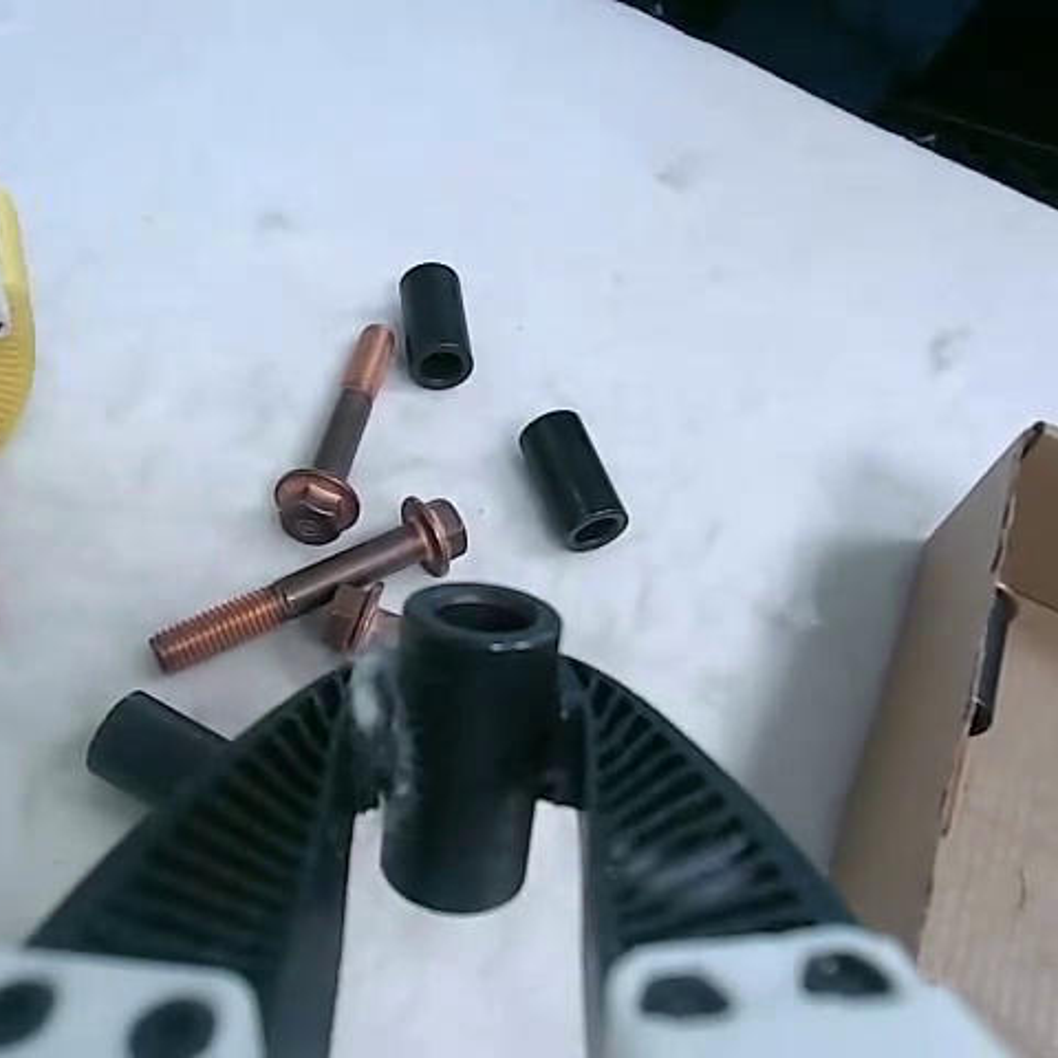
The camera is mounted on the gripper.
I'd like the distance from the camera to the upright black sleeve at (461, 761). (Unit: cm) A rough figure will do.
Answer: Depth: 12 centimetres.
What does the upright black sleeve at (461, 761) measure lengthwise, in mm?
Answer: Best guess, 41 millimetres.
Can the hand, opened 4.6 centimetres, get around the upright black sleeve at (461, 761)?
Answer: Yes.
